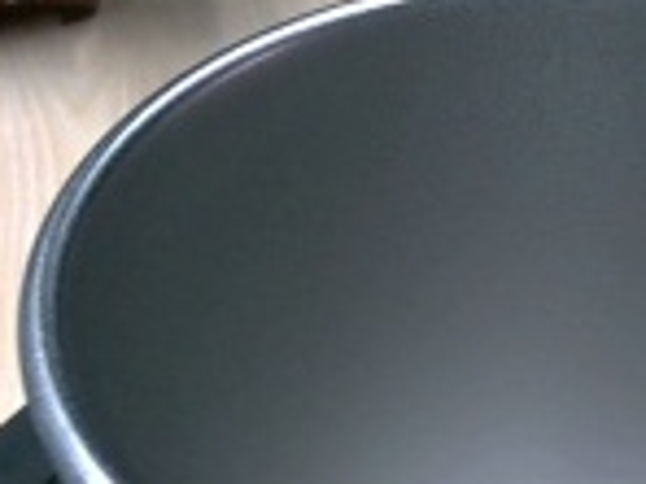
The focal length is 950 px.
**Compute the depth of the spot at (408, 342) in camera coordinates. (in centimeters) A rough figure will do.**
10 centimeters.

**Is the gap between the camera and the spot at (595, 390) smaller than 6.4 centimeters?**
No.

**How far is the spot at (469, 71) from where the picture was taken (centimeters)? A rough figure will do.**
About 10 centimeters from the camera.

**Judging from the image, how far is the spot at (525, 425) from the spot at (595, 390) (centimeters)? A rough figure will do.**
Roughly 1 centimeter in a straight line.

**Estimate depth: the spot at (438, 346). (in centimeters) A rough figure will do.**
It's 11 centimeters away.

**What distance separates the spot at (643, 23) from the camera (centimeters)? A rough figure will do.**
9 centimeters.

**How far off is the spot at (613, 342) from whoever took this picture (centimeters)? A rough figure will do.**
Maybe 11 centimeters.

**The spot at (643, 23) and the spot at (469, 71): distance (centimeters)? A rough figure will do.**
Around 2 centimeters, point to point.

